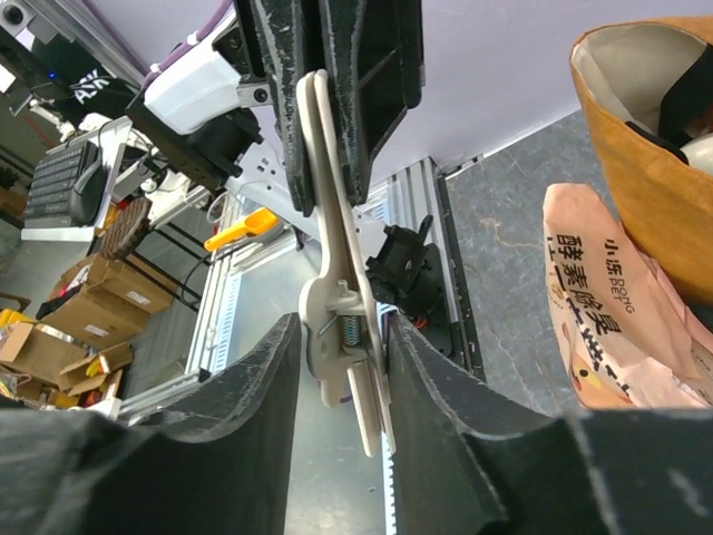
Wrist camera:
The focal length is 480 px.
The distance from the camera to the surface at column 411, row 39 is 0.186 m.
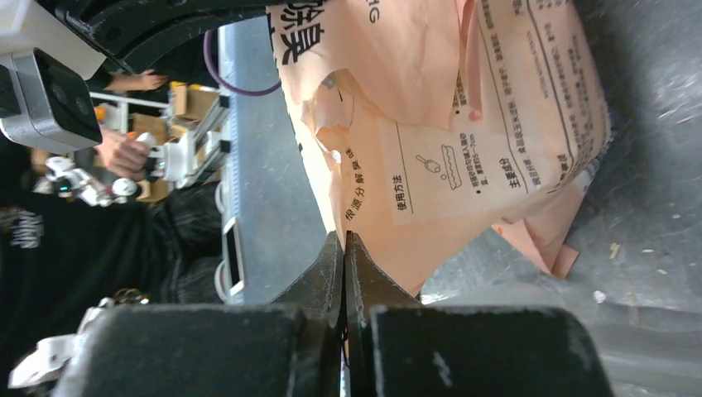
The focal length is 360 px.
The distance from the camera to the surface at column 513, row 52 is 0.173 m.
